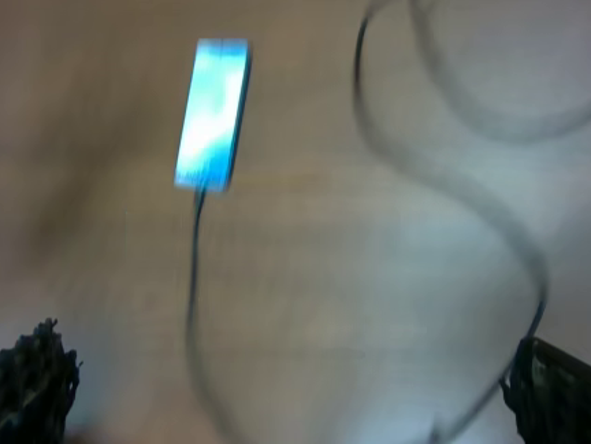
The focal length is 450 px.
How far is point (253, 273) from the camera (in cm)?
48.1
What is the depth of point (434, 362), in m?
0.40
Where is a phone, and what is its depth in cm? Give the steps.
Pixel: (222, 66)
Opposite edges: (200, 189), (226, 40)
Size in the image = sqrt((226 - 200)^2 + (189 - 40)^2) = 151 px
Real size ≈ 18.0 cm
Distance = focal length * real size / size in the image = 450 * 18.0 / 151 = 53.6 cm
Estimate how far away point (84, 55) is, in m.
0.62
